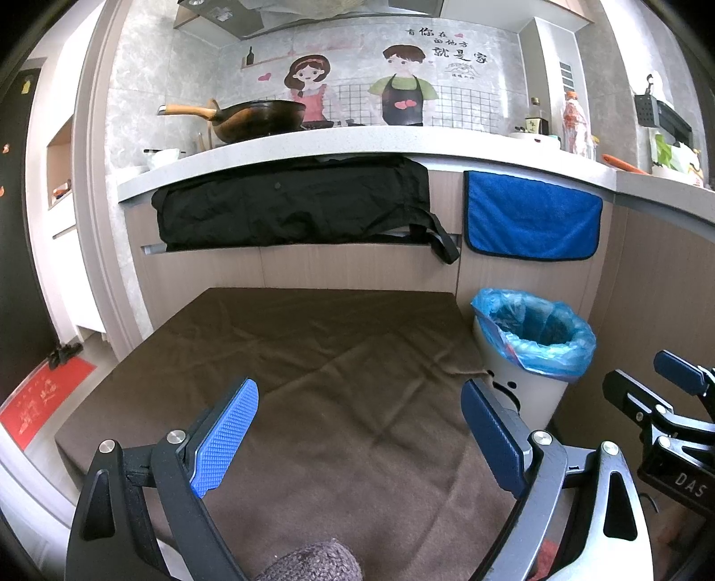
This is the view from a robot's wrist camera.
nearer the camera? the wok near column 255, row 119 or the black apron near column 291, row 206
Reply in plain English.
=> The nearer to the camera, of the wok near column 255, row 119 and the black apron near column 291, row 206, is the black apron.
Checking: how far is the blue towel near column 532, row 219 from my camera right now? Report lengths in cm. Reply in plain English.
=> From the viewpoint of this photo, the blue towel near column 532, row 219 is 46.6 centimeters away.
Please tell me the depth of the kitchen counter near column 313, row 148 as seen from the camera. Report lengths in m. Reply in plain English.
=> The kitchen counter near column 313, row 148 appears at a camera distance of 0.459 meters.
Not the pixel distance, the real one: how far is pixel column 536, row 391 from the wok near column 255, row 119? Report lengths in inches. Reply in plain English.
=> The direct distance between pixel column 536, row 391 and the wok near column 255, row 119 works out to 36.8 inches.
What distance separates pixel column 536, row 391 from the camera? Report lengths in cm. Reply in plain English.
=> Measured from the camera, pixel column 536, row 391 is 37.3 centimeters away.
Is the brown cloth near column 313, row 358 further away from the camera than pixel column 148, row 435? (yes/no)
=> yes
